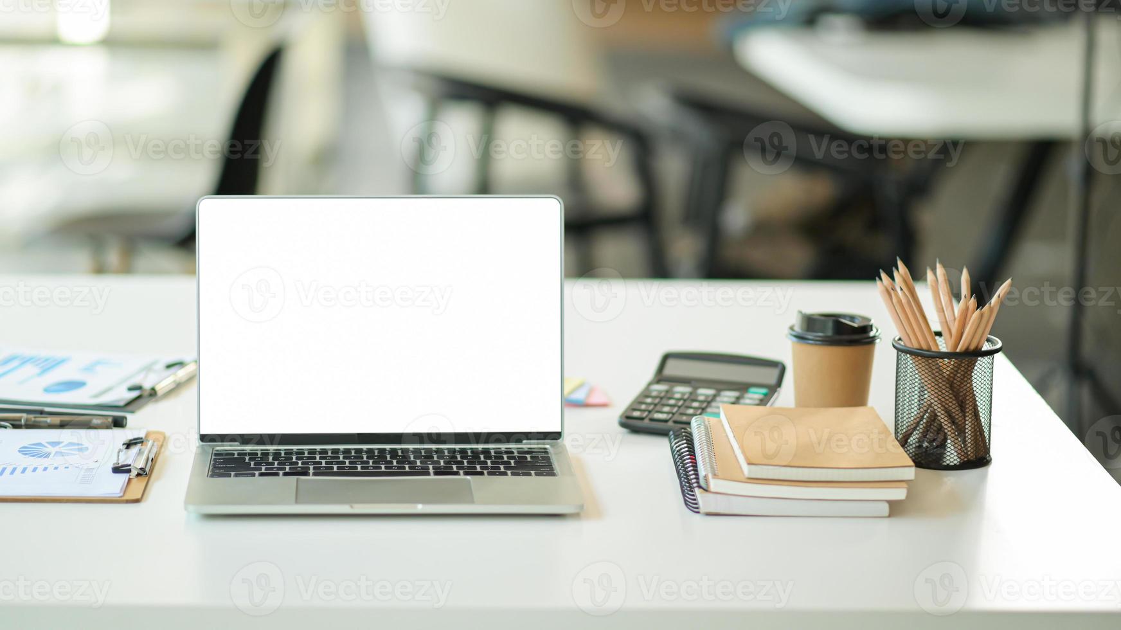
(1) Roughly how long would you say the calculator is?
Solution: 0.16 meters.
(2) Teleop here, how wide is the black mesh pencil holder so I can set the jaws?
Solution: 0.08 meters.
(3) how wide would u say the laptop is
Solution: 0.30 meters.
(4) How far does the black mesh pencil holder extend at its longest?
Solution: 0.11 meters.
